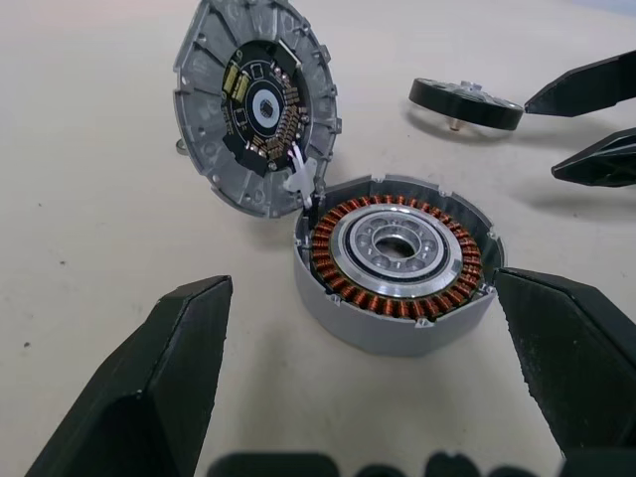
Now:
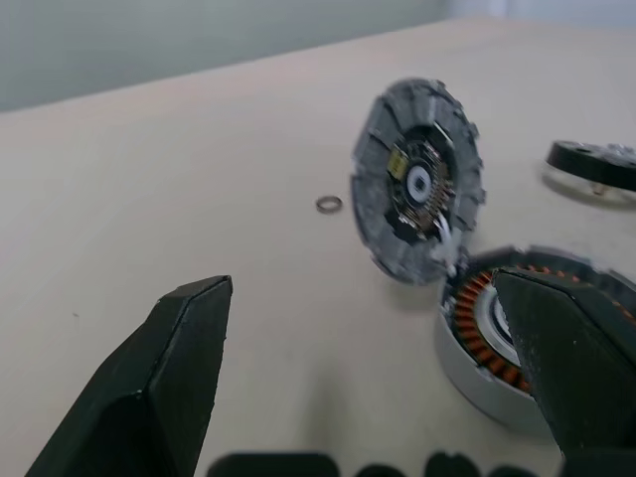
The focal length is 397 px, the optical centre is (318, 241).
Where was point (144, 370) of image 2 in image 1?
on the gripper
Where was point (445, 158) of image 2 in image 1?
[295, 82]
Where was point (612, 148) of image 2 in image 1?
[464, 85]
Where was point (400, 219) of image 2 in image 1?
[248, 147]
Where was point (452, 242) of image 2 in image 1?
[307, 173]
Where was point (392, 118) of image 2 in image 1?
[223, 27]
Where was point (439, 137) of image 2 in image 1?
[286, 58]
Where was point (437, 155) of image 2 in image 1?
[286, 78]
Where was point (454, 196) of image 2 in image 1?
[307, 124]
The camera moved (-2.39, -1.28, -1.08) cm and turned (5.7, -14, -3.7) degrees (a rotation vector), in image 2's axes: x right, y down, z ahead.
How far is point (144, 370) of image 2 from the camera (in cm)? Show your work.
Match in image 1: it moves with the camera, so can't triangulate
Estimated depth ≈ 6.2 cm
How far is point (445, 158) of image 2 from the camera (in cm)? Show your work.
Match in image 1: (295, 82)
Lens distortion: small
With the camera's turn undone = (295, 82) rotated by (-5.7, 14, 3.7) degrees = (401, 126)
Parallax in x = 401 - 445 = -44 px
Pixels from centre = 401 - 318 = 83 px
Depth = (focal length * move right - pixels from centre * move ahead) / parallax = (397 * (-2.39) - 83 * (-1.08)) / (-44) = (-948.83 - (-89.64)) / (-44) = -859.19 / (-44) = 19.5 cm
